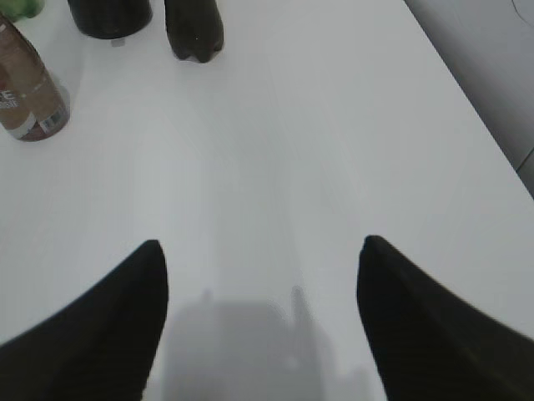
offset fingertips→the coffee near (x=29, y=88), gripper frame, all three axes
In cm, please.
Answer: left 18.3 cm, up 0.8 cm and forward 23.7 cm
